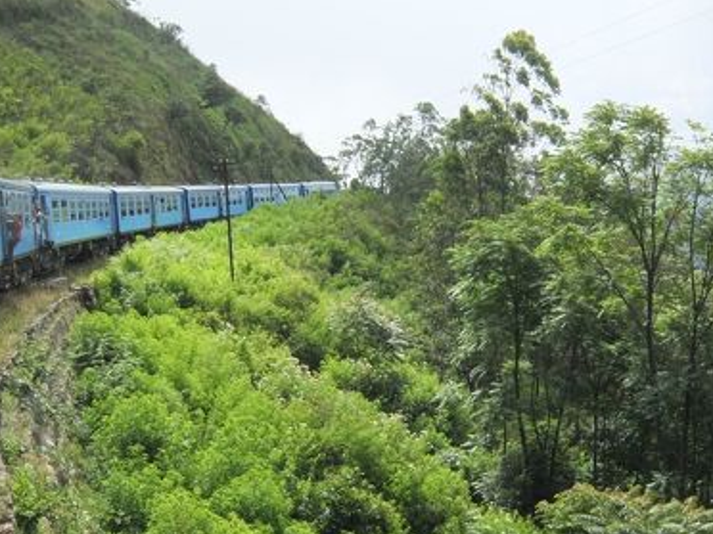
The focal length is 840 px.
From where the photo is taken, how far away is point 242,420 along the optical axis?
14.1 meters

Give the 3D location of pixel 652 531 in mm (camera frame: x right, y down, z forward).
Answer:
(4466, 3984, 12130)

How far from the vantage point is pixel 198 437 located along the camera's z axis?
13.4m

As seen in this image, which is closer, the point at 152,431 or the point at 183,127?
the point at 152,431

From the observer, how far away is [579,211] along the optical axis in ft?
59.9

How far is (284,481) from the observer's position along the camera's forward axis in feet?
43.0

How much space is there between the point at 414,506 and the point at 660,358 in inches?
279

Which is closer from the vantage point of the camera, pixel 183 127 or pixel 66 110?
pixel 66 110

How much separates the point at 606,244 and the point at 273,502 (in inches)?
404

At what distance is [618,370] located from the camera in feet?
64.9

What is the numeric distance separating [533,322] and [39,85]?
35.9m

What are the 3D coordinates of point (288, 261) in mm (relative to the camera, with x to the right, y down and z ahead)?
(-2434, -173, 30972)

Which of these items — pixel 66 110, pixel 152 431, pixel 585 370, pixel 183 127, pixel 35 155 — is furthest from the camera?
pixel 183 127

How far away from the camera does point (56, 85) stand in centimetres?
4786

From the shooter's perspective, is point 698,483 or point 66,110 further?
point 66,110

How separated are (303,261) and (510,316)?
45.5ft

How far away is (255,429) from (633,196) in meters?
9.65

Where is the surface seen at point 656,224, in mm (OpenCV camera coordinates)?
(6549, -923, 18063)

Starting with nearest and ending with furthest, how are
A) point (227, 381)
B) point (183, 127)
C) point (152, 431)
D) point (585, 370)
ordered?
point (152, 431), point (227, 381), point (585, 370), point (183, 127)

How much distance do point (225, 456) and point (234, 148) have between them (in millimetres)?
54434

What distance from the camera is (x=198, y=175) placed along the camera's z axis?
2284 inches

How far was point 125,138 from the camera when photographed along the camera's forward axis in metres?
48.1

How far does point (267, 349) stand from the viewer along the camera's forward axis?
19.6 metres
